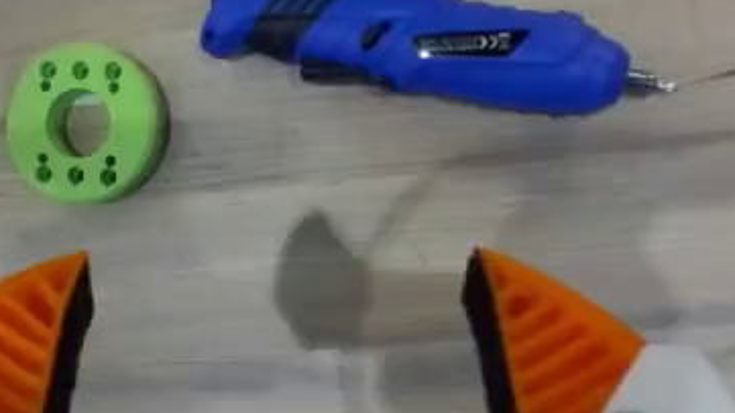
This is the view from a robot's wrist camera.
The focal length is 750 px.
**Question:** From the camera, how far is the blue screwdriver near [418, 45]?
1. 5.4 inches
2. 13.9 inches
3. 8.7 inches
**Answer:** 2

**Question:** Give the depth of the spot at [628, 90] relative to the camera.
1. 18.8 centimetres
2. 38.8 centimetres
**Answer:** 2

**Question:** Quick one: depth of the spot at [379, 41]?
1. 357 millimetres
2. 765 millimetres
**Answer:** 1

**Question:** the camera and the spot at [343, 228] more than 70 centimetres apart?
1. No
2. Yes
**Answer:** 1

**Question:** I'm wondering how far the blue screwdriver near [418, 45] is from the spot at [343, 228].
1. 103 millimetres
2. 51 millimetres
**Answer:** 1

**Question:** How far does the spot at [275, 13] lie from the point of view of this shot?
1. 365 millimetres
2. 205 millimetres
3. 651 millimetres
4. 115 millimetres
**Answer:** 1

